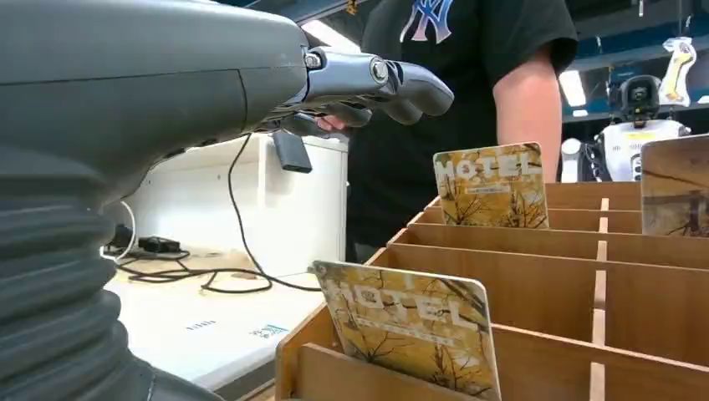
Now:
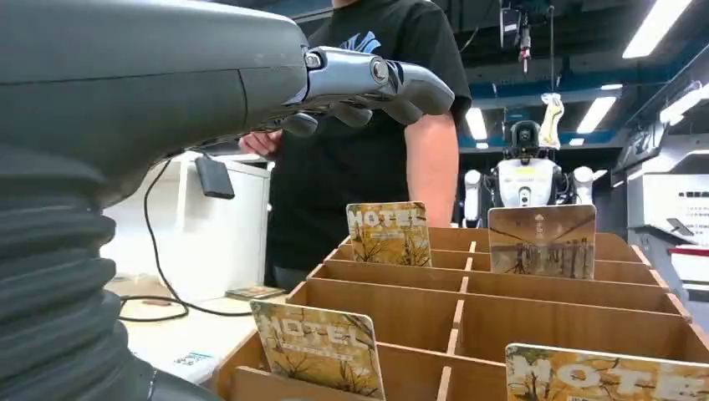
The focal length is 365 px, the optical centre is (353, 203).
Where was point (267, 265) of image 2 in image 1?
[348, 240]
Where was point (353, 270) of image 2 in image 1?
[444, 234]
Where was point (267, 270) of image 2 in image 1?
[347, 246]
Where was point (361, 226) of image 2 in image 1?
[453, 180]
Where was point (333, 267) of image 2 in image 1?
[419, 232]
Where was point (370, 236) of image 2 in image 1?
[465, 192]
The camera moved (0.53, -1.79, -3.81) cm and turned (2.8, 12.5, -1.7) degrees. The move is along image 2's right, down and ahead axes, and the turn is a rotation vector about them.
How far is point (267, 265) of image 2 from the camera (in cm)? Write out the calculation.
In image 1: (348, 240)
Lens distortion: small
With the camera's turn undone = (348, 240) rotated by (-2.8, -12.5, 1.7) degrees = (265, 258)
Disparity in y = 258 - 265 = -7 px, too small to triangulate
Depth ≈ 72.0 cm
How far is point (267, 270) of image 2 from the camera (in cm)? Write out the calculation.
In image 1: (347, 246)
Lens distortion: small
With the camera's turn undone = (347, 246) rotated by (-2.8, -12.5, 1.7) degrees = (264, 264)
Disparity in y = 264 - 270 = -6 px, too small to triangulate
Depth ≈ 71.7 cm
